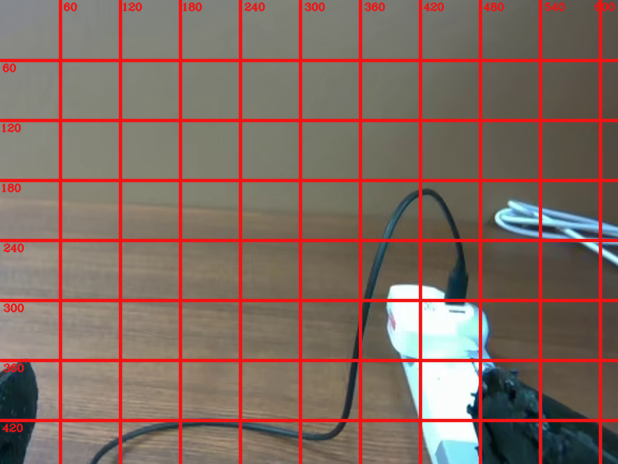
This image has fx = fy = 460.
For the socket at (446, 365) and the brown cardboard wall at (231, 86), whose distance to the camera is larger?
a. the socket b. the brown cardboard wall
b

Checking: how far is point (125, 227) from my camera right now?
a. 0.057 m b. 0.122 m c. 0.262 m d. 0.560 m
d

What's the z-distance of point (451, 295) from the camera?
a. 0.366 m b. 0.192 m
a

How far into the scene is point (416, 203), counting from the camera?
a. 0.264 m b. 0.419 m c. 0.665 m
c

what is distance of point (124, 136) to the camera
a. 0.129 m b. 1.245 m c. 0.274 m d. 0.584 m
d

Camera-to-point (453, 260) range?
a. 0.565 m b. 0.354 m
a

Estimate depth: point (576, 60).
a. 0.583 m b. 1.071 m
a

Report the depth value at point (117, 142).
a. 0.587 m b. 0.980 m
a

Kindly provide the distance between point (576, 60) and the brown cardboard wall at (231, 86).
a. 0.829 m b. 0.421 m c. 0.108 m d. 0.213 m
b

